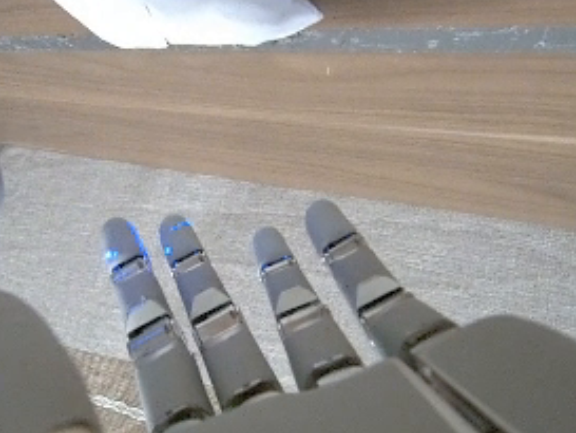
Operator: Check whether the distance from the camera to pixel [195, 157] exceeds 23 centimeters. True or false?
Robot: true
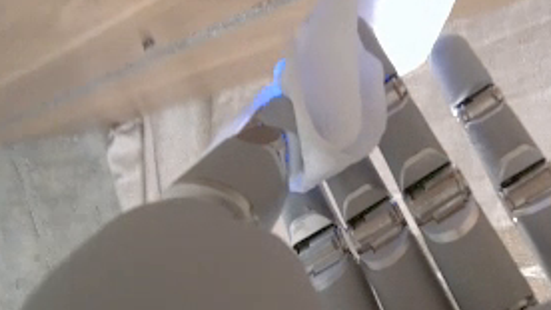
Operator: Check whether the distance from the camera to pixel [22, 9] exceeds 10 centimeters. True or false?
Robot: true
